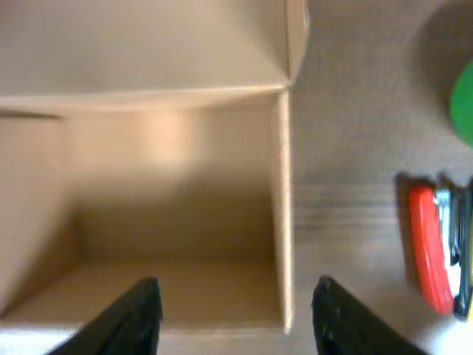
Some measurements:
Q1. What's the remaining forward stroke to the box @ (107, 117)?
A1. 20.4 centimetres

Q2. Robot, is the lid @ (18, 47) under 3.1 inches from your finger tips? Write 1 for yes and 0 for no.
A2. 0

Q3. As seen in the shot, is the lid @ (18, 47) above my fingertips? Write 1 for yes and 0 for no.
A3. 1

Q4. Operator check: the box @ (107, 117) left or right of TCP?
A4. left

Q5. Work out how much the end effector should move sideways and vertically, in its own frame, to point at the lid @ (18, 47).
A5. left 13.1 centimetres, up 5.9 centimetres

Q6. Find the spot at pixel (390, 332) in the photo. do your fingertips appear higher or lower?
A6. higher

